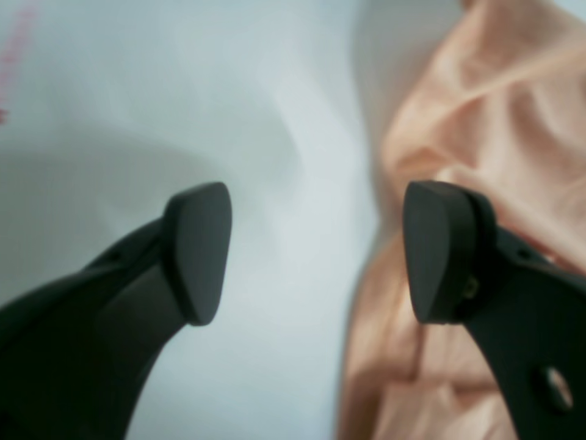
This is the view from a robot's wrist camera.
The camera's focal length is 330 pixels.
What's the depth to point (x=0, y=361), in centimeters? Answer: 5.1 cm.
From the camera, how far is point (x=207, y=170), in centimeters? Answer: 16.0 cm.
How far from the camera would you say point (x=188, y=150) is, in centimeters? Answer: 16.0 cm.
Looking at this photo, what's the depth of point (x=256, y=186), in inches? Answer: 6.4 in.
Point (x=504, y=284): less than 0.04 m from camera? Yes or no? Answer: No.
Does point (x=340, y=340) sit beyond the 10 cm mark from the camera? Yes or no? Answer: Yes.
